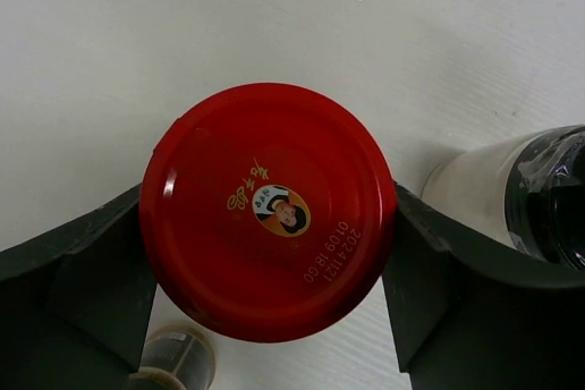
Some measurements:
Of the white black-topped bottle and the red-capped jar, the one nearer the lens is the red-capped jar.
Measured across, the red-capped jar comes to 0.064 meters.
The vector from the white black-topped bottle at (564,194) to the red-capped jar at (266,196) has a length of 0.099 meters.
